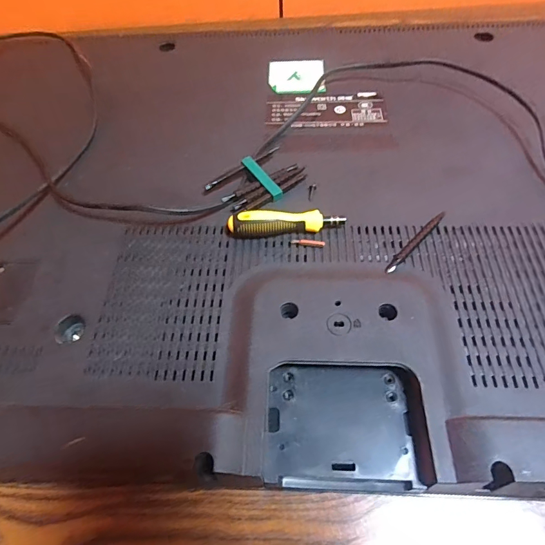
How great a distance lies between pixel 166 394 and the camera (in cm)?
26.2

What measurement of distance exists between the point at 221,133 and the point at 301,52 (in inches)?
7.02

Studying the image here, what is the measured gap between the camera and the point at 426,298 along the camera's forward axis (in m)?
0.288

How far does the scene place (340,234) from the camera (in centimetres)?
32.7

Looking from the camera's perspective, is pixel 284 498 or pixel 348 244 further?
pixel 348 244

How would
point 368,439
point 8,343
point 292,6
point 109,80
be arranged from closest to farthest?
1. point 368,439
2. point 8,343
3. point 109,80
4. point 292,6

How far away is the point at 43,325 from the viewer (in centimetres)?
29.3

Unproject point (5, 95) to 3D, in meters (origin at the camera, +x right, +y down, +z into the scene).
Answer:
(-0.309, -0.205, 0.455)

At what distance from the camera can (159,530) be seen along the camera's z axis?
263 mm

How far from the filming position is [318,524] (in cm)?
25.8

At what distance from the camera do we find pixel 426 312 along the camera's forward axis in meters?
0.280

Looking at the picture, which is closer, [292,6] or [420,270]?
[420,270]

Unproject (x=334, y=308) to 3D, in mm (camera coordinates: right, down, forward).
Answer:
(44, 26, 281)

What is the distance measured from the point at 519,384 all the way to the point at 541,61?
1.329 ft

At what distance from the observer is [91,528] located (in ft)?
0.869

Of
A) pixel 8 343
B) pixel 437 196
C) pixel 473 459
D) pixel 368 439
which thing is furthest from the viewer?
pixel 437 196

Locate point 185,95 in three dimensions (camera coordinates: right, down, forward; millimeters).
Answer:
(-101, -206, 458)

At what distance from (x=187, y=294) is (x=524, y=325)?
24.6 cm

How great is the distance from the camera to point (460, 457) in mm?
224

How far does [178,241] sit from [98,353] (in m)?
0.109

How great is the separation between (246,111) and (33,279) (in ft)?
0.879

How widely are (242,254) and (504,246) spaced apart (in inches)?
8.28

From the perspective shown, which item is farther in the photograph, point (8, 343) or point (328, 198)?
point (328, 198)
